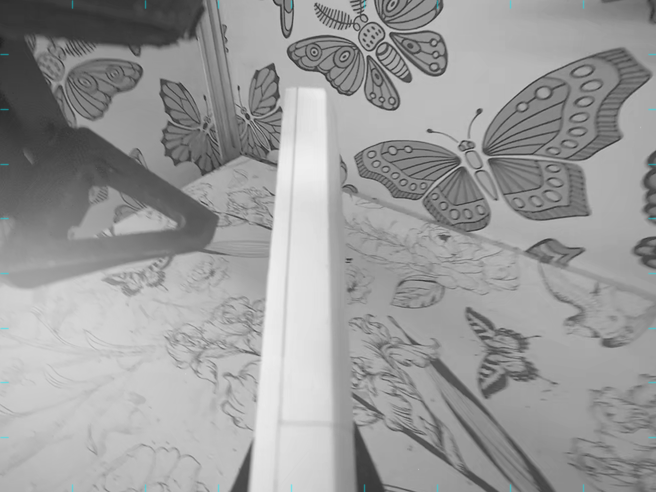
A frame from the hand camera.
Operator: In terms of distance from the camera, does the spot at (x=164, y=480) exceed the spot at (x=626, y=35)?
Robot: No
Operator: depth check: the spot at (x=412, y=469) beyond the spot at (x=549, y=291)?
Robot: No
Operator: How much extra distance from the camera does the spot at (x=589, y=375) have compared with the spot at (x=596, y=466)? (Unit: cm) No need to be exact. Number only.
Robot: 6
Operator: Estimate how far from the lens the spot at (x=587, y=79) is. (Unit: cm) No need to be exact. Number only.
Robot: 36
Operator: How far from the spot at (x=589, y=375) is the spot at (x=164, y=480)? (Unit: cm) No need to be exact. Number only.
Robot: 37
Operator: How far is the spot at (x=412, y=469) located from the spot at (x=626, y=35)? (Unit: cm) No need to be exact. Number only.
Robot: 40
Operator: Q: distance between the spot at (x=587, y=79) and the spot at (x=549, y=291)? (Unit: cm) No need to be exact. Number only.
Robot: 21
